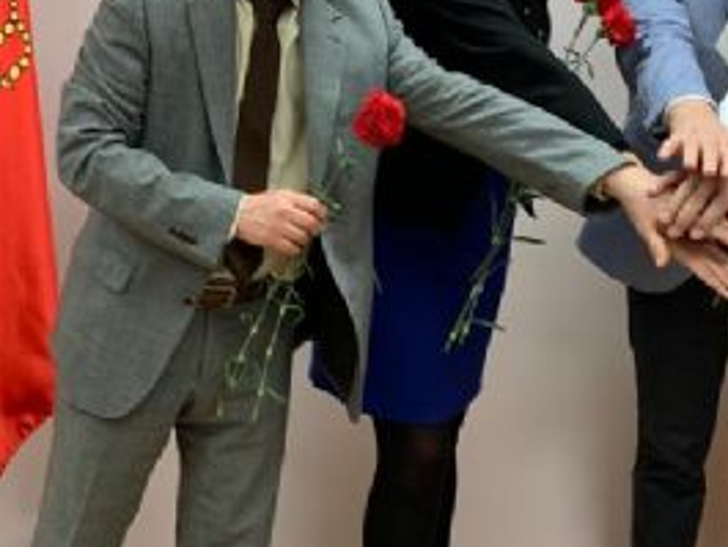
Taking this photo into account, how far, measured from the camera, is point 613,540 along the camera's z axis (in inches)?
135

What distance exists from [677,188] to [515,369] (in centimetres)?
124

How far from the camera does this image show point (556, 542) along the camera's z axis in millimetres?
3401

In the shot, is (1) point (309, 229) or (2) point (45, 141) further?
(2) point (45, 141)

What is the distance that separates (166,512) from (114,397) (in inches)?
42.6

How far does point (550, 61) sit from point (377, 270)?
0.49 metres

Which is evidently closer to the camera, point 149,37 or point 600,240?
point 149,37

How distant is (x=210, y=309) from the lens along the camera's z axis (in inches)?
85.3

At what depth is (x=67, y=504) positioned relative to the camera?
226cm

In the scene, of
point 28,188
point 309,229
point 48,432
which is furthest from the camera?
point 48,432

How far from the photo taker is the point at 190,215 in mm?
1994

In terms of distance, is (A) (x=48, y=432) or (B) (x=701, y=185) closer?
(B) (x=701, y=185)

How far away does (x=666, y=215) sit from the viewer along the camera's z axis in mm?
2093

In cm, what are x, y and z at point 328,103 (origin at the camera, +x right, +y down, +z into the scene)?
(-6, -27, 214)

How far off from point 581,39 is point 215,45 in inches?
50.6

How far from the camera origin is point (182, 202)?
6.54 ft

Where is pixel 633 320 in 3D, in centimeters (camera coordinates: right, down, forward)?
(57, 10, 296)

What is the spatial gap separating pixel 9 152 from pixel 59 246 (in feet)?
1.50

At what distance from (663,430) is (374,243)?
2.87 feet

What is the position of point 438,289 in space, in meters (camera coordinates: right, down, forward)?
(0.13, 0.03, 2.46)

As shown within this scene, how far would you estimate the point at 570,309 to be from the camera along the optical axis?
10.8 feet

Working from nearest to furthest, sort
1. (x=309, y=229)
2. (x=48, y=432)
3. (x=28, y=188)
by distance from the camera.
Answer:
1. (x=309, y=229)
2. (x=28, y=188)
3. (x=48, y=432)

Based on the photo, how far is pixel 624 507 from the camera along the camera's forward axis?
11.2 feet
